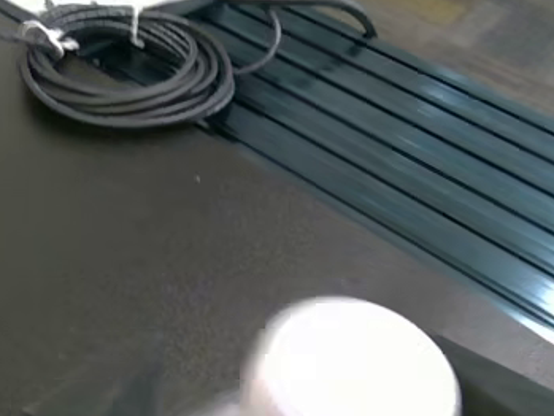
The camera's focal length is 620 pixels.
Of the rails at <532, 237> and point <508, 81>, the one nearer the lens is the rails at <532, 237>.
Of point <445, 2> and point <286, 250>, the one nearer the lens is point <286, 250>.
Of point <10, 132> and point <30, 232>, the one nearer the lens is point <30, 232>.
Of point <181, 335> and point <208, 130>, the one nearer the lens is point <181, 335>.
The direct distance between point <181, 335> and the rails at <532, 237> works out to 0.26 m.
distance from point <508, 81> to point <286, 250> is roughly 2.30 m
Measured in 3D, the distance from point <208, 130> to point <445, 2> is 2.74 m.
